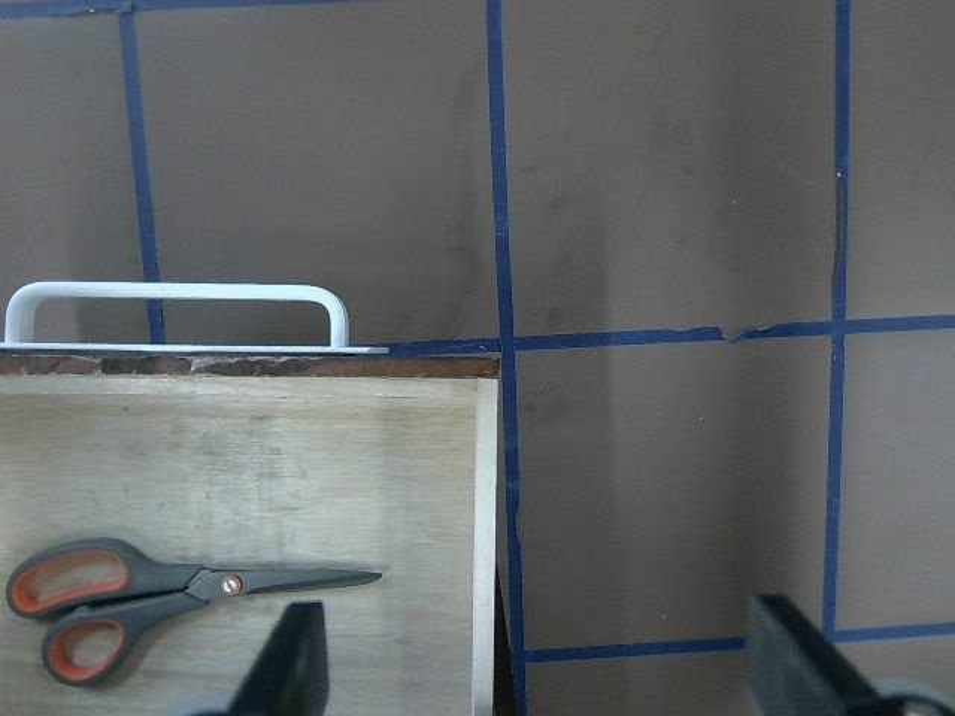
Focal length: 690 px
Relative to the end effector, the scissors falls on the left.
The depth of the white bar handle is 33.7 cm.
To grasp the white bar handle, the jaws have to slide left.
